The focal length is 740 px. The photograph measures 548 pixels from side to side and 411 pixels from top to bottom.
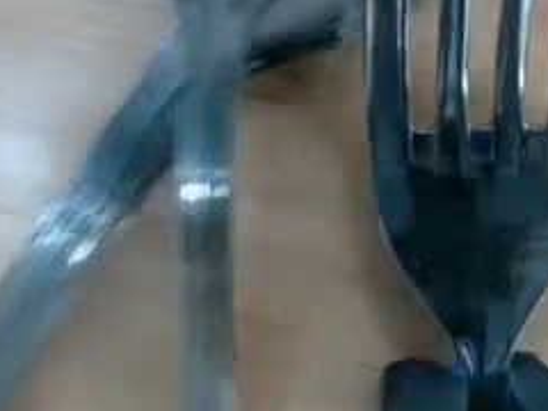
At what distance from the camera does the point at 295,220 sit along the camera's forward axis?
0.099 metres

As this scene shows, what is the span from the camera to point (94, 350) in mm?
106

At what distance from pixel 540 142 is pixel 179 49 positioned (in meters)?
0.046

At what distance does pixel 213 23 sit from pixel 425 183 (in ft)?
0.106

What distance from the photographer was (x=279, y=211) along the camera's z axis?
0.324 ft

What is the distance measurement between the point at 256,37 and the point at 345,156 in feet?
0.059

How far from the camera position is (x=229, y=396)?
105 mm

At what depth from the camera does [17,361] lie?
107mm

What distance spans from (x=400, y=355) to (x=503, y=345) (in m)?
0.016

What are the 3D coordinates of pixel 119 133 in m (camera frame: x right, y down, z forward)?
(-0.018, -0.009, 0.098)

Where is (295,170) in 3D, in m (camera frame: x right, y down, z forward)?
(0.003, -0.004, 0.097)

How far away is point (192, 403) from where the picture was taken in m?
0.106

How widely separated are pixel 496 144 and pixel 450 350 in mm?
30

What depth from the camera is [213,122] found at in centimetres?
9.7

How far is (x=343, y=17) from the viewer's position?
0.093 meters

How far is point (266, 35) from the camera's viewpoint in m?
0.094

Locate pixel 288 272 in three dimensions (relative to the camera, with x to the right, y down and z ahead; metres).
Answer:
(0.002, 0.009, 0.100)
